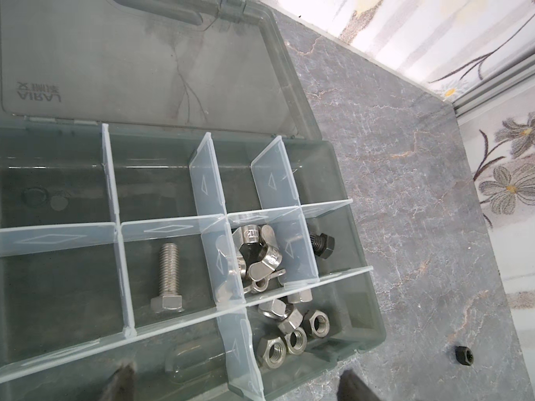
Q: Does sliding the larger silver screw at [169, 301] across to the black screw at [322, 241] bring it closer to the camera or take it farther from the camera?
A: Farther
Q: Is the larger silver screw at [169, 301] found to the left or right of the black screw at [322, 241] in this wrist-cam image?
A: Left
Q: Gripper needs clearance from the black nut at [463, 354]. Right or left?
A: Left
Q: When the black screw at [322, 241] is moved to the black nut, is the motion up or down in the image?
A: Down
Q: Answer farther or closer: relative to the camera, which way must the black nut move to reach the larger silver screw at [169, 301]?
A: Closer
